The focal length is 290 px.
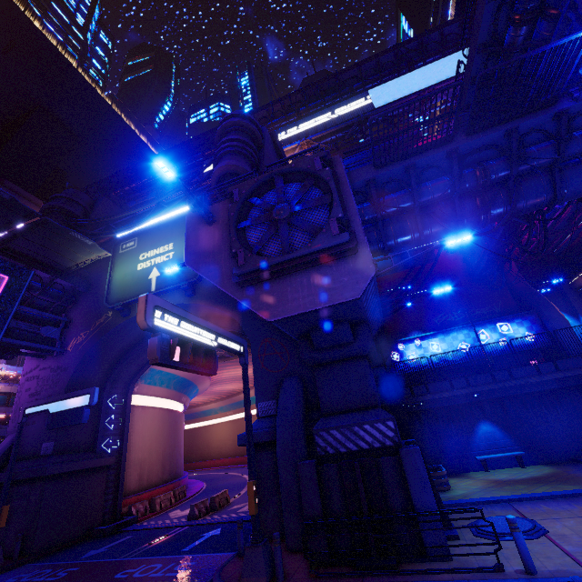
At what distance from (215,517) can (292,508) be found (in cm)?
998

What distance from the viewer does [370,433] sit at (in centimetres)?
1008

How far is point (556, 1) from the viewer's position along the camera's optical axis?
11406 mm

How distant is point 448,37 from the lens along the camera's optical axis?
37844mm

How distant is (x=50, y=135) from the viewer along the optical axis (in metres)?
63.0

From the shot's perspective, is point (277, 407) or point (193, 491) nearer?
point (277, 407)

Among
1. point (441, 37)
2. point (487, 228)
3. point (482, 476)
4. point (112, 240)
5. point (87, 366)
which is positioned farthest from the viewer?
point (441, 37)

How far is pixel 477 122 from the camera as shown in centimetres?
1733

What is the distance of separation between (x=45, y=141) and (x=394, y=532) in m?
87.0

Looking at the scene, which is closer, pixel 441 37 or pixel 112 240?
pixel 112 240

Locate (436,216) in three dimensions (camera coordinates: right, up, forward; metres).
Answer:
(5.84, 2.98, 11.71)

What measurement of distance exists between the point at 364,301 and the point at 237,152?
1289 cm

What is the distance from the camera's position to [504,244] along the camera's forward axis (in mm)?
22016

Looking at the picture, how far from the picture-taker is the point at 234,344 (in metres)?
10.8

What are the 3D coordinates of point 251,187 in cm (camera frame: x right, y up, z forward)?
(-154, 402, 1134)

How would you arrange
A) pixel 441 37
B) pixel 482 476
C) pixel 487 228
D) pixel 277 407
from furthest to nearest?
pixel 441 37, pixel 487 228, pixel 482 476, pixel 277 407

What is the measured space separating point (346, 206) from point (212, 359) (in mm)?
7028

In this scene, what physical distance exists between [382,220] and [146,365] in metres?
20.6

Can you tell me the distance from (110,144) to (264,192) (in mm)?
79713

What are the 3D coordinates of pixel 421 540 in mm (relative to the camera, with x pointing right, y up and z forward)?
(3700, -7077, 8250)

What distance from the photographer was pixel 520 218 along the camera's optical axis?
19281mm

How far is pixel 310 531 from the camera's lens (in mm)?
9055

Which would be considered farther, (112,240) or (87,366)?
(112,240)
